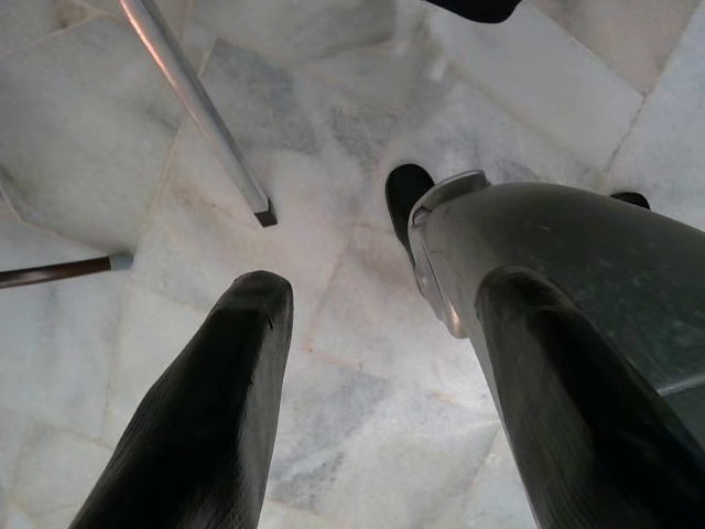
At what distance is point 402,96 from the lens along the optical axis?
577 mm

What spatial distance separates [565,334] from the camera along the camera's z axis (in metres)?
0.070

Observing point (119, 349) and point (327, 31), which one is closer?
point (327, 31)

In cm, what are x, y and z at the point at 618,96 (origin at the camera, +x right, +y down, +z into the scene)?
(33.9, -21.0, 57.4)

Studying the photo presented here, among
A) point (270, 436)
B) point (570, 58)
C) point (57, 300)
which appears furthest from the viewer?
point (57, 300)

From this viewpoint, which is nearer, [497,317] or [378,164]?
[497,317]

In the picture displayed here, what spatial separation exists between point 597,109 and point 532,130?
0.285 ft

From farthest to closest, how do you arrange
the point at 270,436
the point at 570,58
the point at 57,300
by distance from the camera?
the point at 57,300
the point at 570,58
the point at 270,436

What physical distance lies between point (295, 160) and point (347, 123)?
8.3 cm

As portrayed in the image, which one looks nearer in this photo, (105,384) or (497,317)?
(497,317)

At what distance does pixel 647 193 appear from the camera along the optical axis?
1.941 ft

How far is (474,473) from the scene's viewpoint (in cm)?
66.3

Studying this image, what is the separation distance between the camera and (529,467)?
7.6 centimetres

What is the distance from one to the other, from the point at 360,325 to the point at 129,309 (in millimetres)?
334

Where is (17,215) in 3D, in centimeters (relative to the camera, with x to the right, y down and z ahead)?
(-46.9, -6.1, 61.9)

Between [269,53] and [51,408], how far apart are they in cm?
60.6

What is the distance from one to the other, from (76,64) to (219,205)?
250mm

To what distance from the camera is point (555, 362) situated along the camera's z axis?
6.7cm

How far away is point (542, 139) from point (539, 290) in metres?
0.563

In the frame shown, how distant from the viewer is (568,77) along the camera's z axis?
571 mm

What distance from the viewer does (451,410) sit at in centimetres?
64.8

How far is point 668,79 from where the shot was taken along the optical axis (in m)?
0.571

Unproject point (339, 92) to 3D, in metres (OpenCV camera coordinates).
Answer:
(-0.020, -0.216, 0.577)
